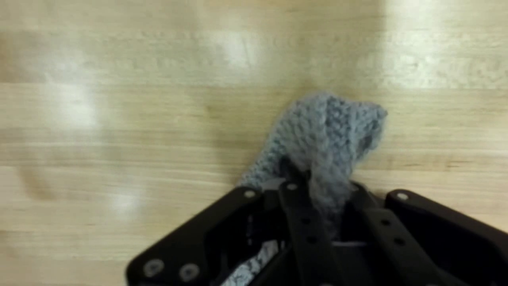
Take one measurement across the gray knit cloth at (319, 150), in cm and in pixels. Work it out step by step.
Actual size ≈ 4.3 cm
Edge pixels: (275, 126), (353, 170)
Apparent size = sqrt((353 - 275)^2 + (170 - 126)^2) = 90 px
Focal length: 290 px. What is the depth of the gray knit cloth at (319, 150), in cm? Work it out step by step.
Depth = focal length * actual size / apparent size = 290 * 4.3 / 90 = 13.9 cm
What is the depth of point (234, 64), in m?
0.147
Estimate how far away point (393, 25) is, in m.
0.136
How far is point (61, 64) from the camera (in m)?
0.150
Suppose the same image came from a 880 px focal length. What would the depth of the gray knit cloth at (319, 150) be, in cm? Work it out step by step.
Depth = focal length * actual size / apparent size = 880 * 4.3 / 90 = 42.0 cm
